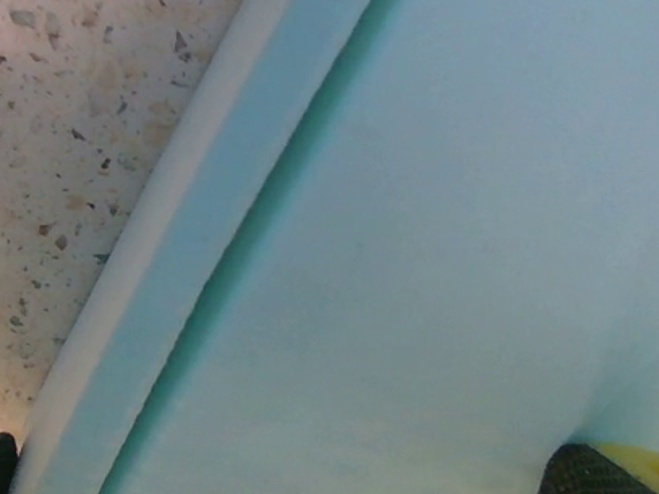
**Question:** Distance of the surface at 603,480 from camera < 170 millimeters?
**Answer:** Yes.

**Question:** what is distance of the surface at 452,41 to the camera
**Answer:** The camera is 75 millimeters from the surface at 452,41.

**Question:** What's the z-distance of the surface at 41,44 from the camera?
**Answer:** 84 millimeters.

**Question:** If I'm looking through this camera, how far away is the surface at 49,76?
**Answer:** It's about 86 millimeters away.

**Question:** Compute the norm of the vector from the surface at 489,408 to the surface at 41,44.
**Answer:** 82 millimeters

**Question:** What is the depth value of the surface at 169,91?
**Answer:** Around 92 millimeters.

